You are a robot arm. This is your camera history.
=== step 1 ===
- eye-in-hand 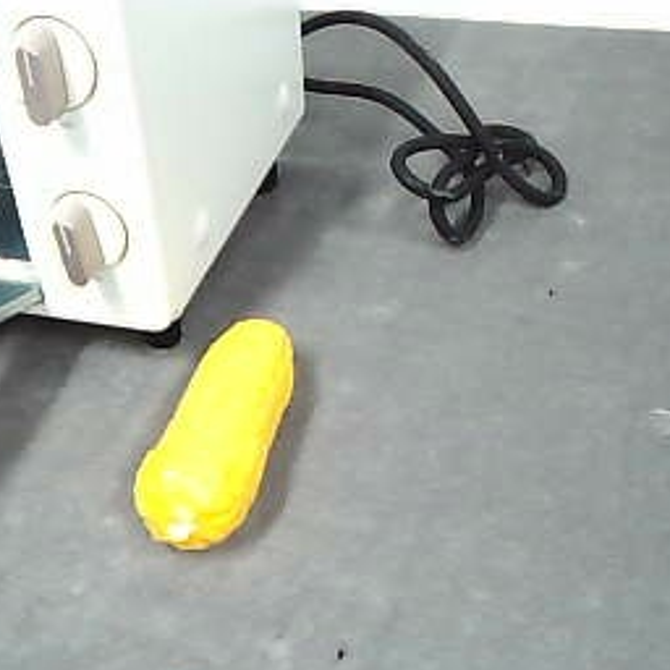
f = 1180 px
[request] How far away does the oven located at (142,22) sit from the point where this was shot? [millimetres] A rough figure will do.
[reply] 450 millimetres
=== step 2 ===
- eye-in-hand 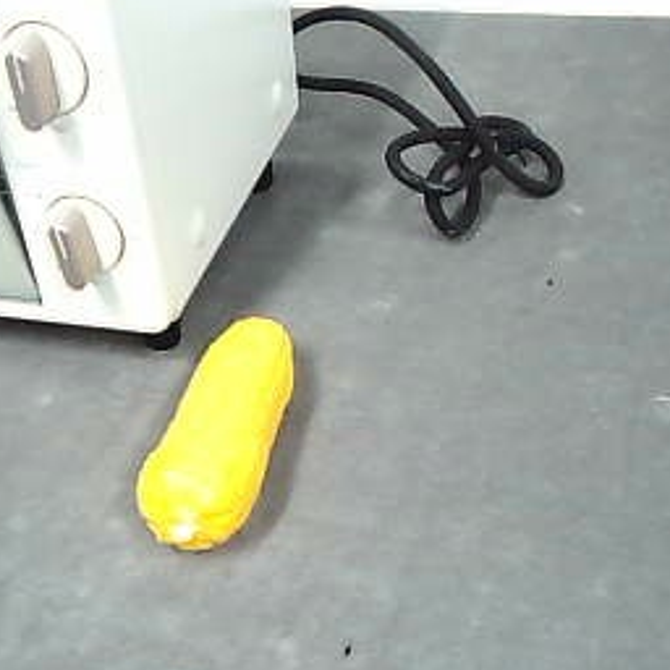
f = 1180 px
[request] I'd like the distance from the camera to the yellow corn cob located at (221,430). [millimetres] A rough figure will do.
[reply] 466 millimetres
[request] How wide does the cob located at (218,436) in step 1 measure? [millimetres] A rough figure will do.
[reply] 43 millimetres
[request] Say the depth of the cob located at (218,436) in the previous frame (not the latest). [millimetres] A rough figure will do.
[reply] 465 millimetres
